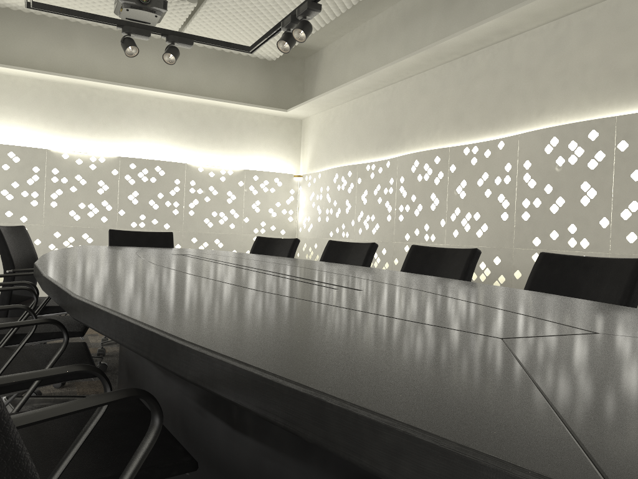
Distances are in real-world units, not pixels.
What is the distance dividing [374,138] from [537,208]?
191cm

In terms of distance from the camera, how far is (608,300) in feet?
4.93

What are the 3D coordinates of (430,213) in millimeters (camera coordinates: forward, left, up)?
(3847, -774, 180)

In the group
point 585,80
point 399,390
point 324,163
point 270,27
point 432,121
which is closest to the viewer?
point 399,390

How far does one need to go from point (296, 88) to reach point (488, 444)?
5873mm

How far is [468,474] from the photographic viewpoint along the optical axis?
1.01 ft

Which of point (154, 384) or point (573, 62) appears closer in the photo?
point (154, 384)

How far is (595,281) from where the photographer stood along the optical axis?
5.21 ft

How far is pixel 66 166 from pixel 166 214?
37.2 inches

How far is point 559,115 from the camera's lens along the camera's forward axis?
299 cm

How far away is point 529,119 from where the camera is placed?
3177 millimetres

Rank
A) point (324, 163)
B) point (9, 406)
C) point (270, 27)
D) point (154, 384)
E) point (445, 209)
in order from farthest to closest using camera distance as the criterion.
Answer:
point (324, 163)
point (270, 27)
point (445, 209)
point (9, 406)
point (154, 384)

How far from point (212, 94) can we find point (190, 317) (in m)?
5.10

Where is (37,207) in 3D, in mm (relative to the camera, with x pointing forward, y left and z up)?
(4707, 2396, 273)

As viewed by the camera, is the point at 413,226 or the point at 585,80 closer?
the point at 585,80

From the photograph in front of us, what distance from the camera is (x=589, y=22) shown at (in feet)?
9.36

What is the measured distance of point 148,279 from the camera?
1244 millimetres

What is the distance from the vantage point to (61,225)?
4777 millimetres

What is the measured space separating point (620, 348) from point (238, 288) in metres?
0.72

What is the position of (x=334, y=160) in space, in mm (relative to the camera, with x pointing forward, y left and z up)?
(5261, -151, 750)

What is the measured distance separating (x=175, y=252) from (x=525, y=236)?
1.90 meters

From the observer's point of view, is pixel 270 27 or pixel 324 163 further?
pixel 324 163

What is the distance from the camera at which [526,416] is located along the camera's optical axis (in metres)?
0.37
